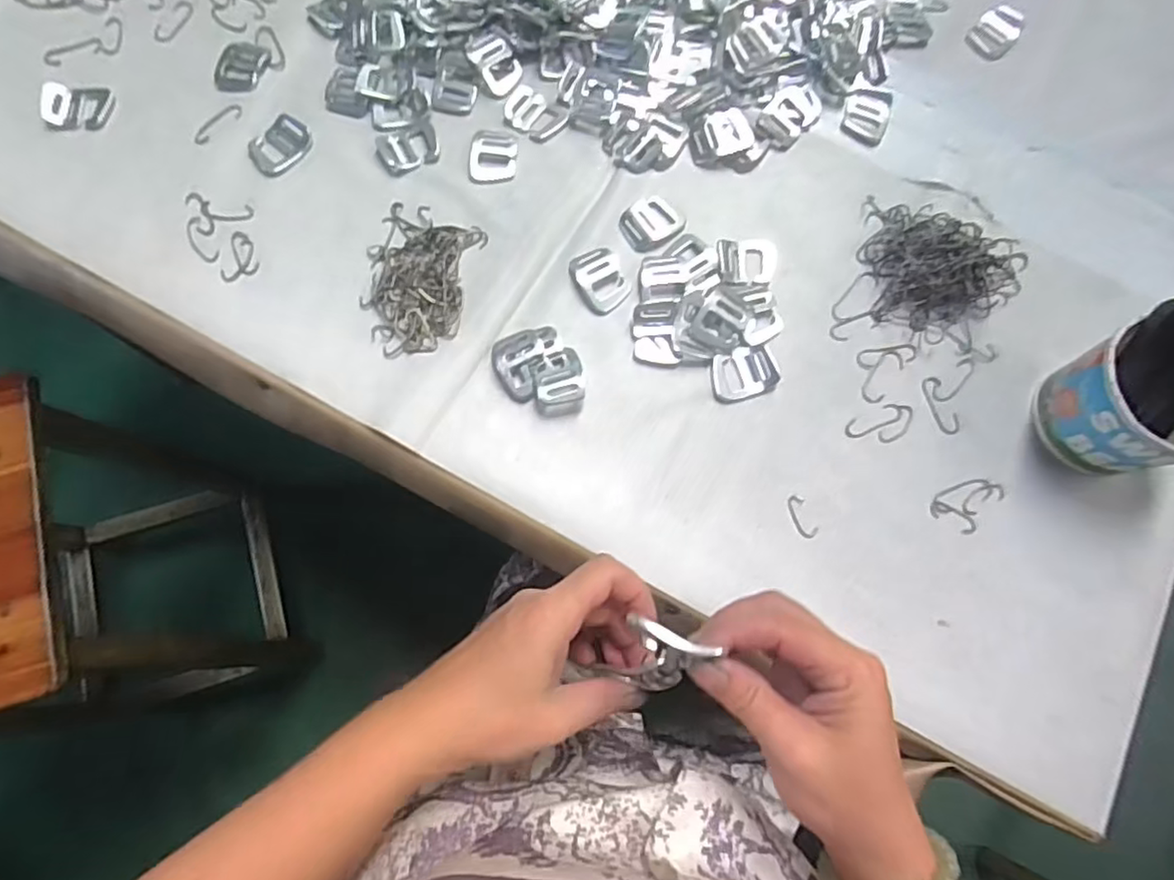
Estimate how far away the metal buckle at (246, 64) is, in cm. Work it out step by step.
Edge pixels: (215, 67), (269, 66)
True span ~ 4.1 cm
Span in the image = sqrt((269 - 215)**2 + (67 - 66)**2) = 54 px
Focal length ~ 640 px
Distance from the camera = focal length * true span / span in the image = 640 * 4.1 / 54 = 48.6 cm
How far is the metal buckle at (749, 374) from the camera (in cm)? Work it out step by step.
Edge pixels: (711, 384), (777, 364)
True span ~ 4.8 cm
Span in the image = sqrt((777 - 711)**2 + (384 - 364)**2) = 69 px
Distance from the camera = focal length * true span / span in the image = 640 * 4.8 / 69 = 44.5 cm
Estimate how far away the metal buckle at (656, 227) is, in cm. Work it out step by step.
Edge pixels: (625, 239), (673, 207)
True span ~ 4.3 cm
Span in the image = sqrt((673 - 625)**2 + (239 - 207)**2) = 58 px
Distance from the camera = focal length * true span / span in the image = 640 * 4.3 / 58 = 47.4 cm
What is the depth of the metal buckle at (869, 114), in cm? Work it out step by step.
Edge pixels: (866, 88), (866, 146)
True span ~ 4.5 cm
Span in the image = 146 - 88 = 58 px
Distance from the camera = focal length * true span / span in the image = 640 * 4.5 / 58 = 49.7 cm
